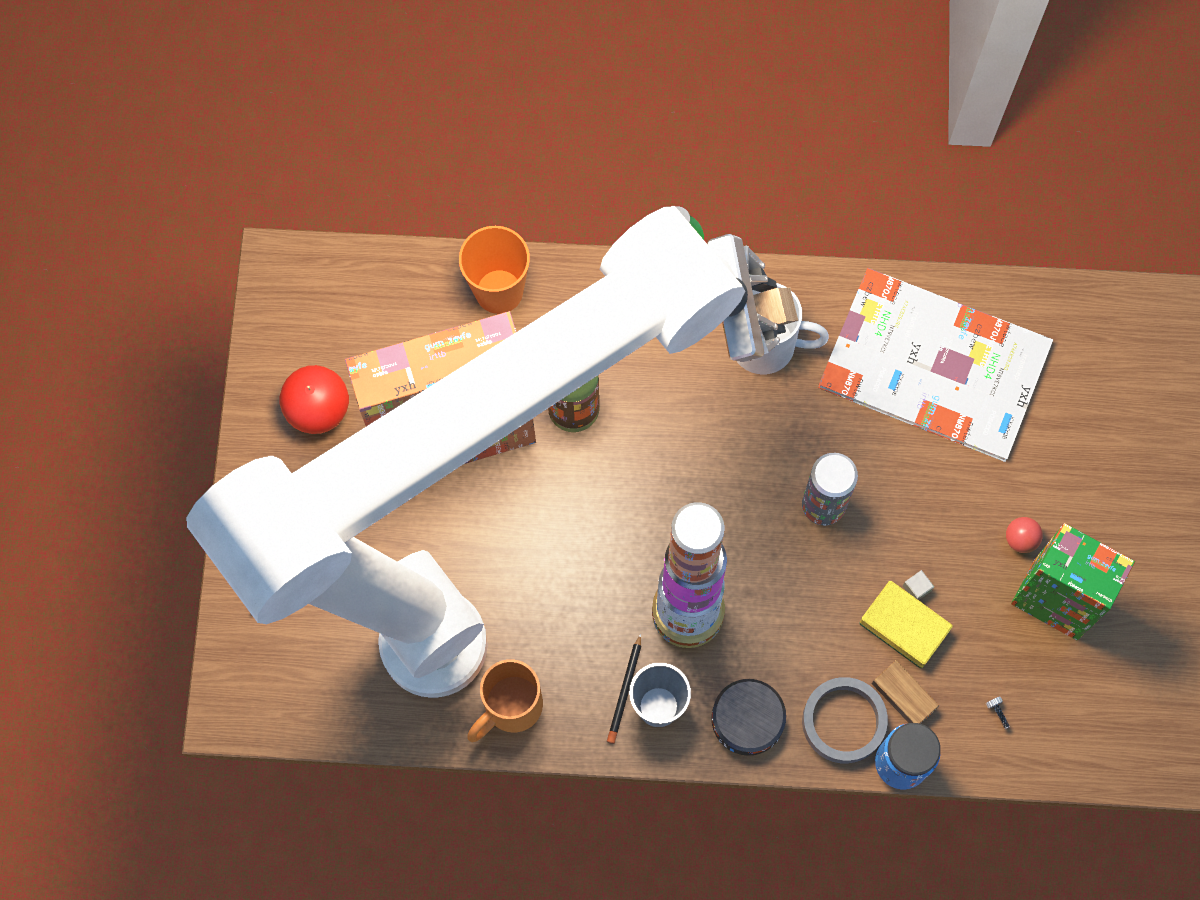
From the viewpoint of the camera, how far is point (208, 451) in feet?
10.864

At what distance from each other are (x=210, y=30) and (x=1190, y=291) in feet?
5.848

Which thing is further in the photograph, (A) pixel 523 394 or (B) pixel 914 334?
(B) pixel 914 334

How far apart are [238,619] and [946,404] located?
34.94 inches

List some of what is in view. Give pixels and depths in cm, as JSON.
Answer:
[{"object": "jar", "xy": [908, 755], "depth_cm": 227.8}, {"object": "can", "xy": [748, 717], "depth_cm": 236.9}]

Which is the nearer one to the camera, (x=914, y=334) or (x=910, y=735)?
(x=910, y=735)

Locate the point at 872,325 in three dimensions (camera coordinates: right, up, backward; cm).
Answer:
(33.4, 15.3, -253.0)

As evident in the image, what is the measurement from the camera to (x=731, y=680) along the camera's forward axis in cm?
241.7

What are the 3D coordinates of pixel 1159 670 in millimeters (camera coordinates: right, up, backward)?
(655, -258, -2416)

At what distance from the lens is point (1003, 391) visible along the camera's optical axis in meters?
2.504

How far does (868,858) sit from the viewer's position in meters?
3.116

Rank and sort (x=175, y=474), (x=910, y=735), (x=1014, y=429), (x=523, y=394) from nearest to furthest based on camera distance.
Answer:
(x=523, y=394) < (x=910, y=735) < (x=1014, y=429) < (x=175, y=474)

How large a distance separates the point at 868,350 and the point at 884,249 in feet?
3.007

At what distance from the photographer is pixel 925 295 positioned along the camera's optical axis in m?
2.541

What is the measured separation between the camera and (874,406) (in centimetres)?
250.0

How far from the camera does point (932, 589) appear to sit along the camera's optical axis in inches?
95.91

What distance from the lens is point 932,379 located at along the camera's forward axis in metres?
2.509

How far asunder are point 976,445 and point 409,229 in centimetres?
126.3
